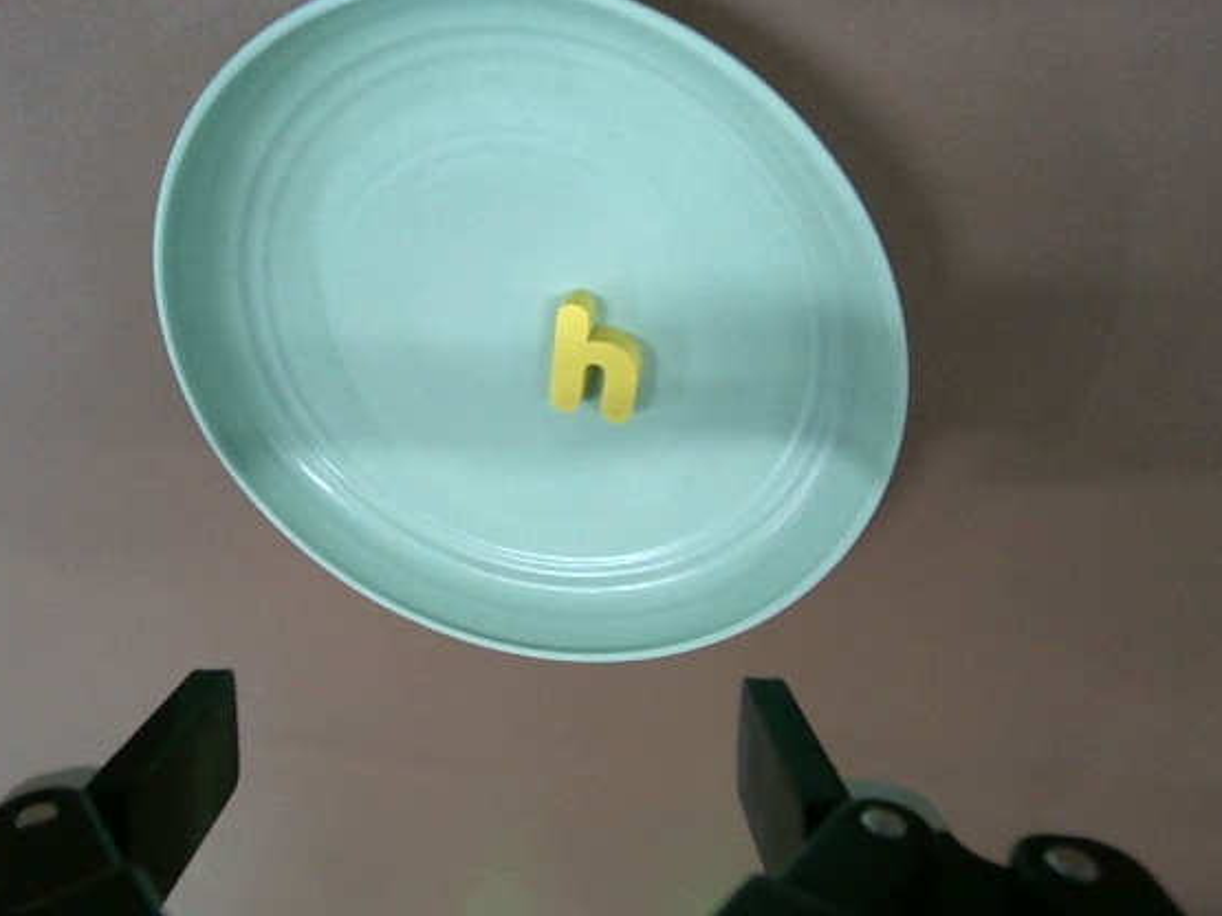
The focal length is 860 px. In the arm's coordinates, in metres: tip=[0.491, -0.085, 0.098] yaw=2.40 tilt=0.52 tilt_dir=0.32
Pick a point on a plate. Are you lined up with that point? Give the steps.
Plate: at (445, 150)
Spot straight below the gripper: (601, 432)
Offset right in the image ≈ -0.041 m
Offset up in the image ≈ 0.080 m
Image right, in the arm's axes = (cos(yaw), sin(yaw)) = (cos(2.40), sin(2.40)) = (-0.737, 0.675)
Image up, in the arm's axes = (-sin(yaw), cos(yaw)) = (-0.675, -0.737)
Move = offset right × image right + offset up × image up = -0.041 × (-0.737, 0.675) + 0.080 × (-0.675, -0.737) = (-0.024, -0.087) m
Target = tip + move = (0.491, -0.085) + (-0.024, -0.087) = (0.467, -0.172) m
Distance to move = √((-0.024)² + (-0.087)²) = 0.090 m
Lined up (within 0.02 m)? 0.090 ≥ 0.02, so no
